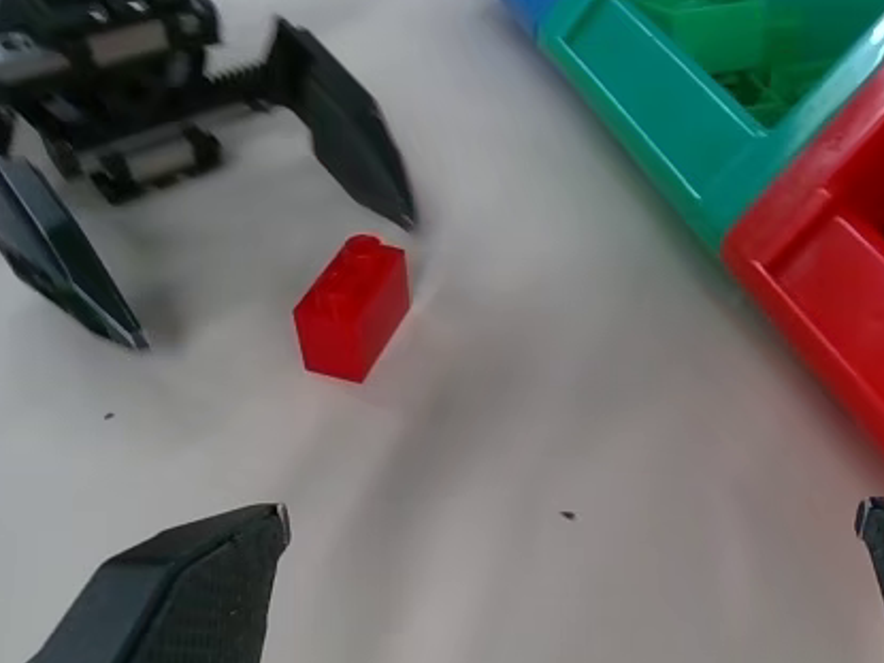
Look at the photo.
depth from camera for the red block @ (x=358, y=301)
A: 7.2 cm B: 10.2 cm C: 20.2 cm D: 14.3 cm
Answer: C
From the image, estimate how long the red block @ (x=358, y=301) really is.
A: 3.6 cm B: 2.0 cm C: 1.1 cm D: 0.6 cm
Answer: A
